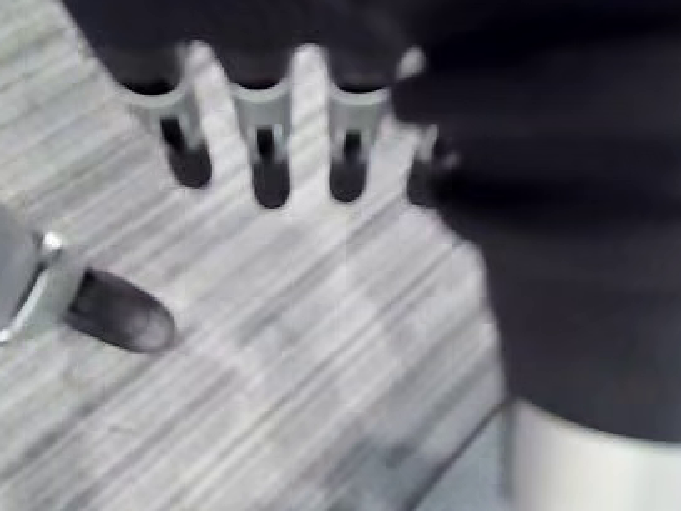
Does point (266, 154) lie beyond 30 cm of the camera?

no

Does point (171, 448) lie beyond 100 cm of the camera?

no

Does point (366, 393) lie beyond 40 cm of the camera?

yes

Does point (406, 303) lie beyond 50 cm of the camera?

yes

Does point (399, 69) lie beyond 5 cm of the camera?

yes

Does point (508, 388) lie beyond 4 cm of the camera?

yes

